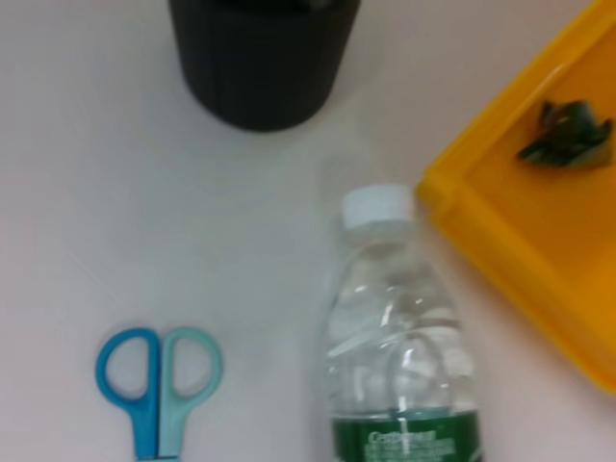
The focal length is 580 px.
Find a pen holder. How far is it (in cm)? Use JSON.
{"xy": [260, 60], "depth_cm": 22.2}
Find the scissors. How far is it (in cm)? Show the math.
Position in the image: (159, 413)
Endpoints: (103, 395), (211, 395)
Span in pixels = 211 - 103 = 108 px
Actual span: about 4.6 cm
Distance from the camera = focal length * actual span / span in pixels = 580 * 4.6 / 108 = 24.7 cm
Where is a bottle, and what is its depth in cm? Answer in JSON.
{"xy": [402, 404], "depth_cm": 22.6}
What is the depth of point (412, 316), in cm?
24.6
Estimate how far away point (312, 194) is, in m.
0.291
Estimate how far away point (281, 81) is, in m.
0.241
